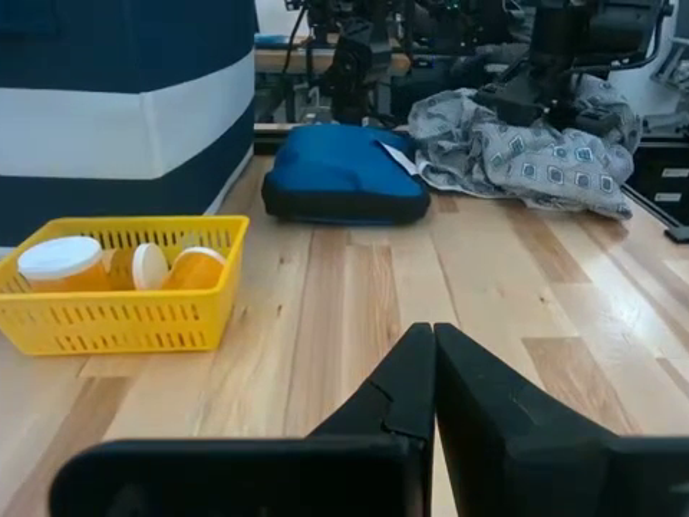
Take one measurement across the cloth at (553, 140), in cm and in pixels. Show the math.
Real size ≈ 27.9 cm
Edge pixels: (410, 121), (632, 151)
Size in the image = √((632 − 410)² + (151 − 121)²) = 224 px
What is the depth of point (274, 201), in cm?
49.4
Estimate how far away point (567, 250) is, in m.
0.479
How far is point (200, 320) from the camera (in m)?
0.304
